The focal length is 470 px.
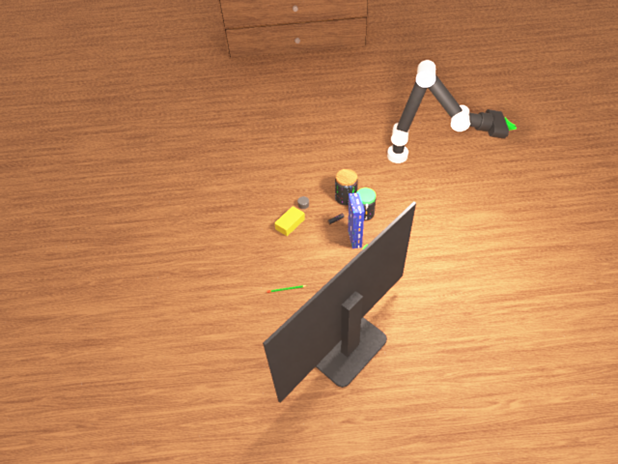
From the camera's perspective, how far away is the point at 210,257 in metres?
1.656

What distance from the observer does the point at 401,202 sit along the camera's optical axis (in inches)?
70.24

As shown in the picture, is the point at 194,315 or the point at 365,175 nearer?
the point at 194,315

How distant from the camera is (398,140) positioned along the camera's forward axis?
1846 mm

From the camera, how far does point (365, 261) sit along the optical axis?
3.792 feet

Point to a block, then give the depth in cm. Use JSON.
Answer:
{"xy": [290, 220], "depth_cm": 170.1}

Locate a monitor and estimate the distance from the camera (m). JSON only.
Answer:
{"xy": [341, 315], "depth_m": 1.229}

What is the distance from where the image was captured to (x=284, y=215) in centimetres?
172.0

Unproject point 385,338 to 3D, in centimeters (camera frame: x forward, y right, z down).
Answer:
(141.1, 23.3, 32.3)

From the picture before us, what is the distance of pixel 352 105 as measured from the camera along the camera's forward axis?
2.200m

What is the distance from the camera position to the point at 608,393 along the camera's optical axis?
1284mm

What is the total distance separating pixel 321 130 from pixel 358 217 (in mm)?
703

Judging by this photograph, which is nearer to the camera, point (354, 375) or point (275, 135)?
point (354, 375)

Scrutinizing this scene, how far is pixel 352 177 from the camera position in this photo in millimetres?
1713

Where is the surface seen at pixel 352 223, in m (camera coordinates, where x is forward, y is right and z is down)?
(1.556, 0.147, -0.027)

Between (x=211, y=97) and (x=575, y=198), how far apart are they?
1670mm

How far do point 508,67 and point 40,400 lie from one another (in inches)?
95.79

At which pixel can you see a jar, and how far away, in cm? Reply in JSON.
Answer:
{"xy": [368, 202], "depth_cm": 165.7}

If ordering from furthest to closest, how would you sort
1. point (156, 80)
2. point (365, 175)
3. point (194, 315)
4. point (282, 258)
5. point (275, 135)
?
point (156, 80) > point (275, 135) > point (365, 175) > point (282, 258) > point (194, 315)

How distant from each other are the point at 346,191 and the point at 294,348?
2.525ft
